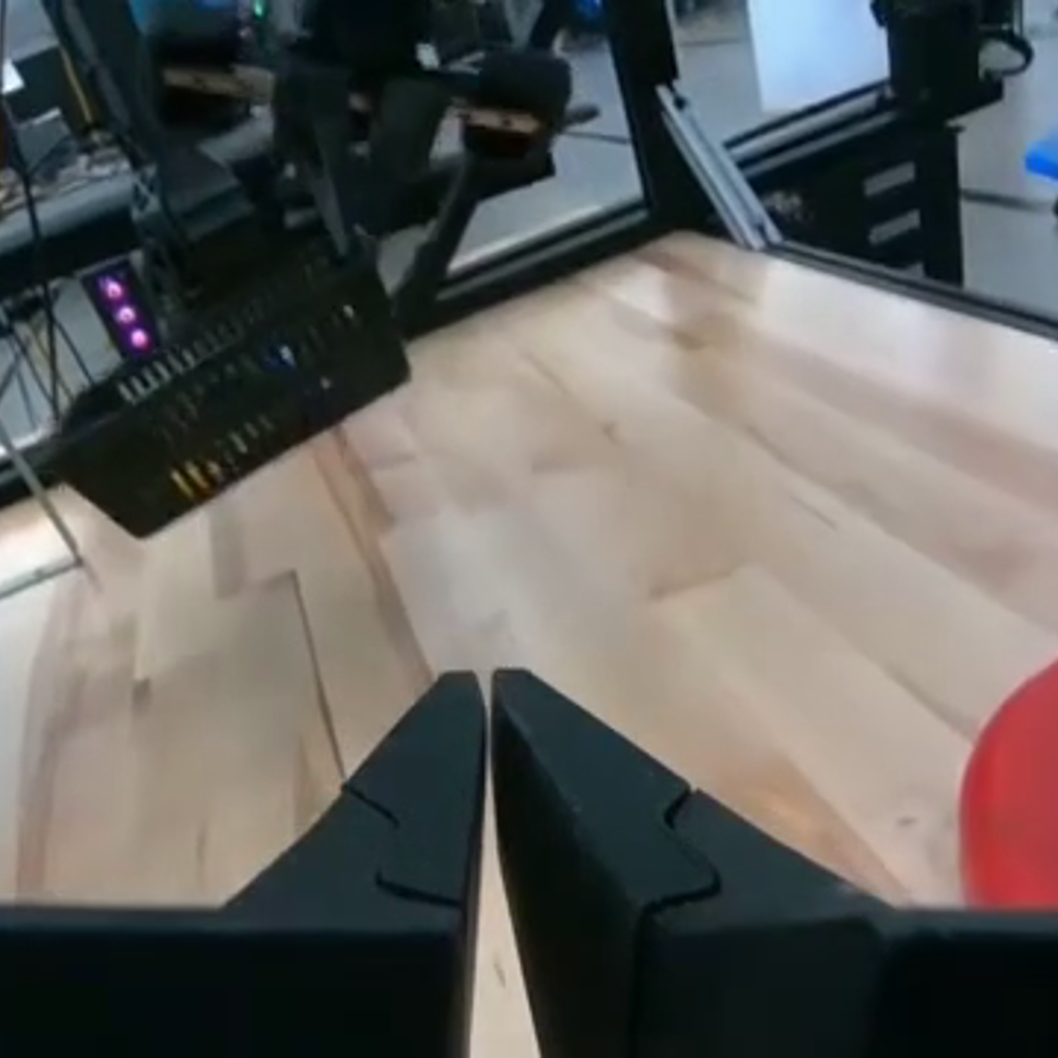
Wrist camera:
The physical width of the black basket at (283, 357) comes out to 7.0 cm.
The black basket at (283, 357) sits 42.6 cm from the camera.
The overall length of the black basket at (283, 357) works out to 16.2 cm.
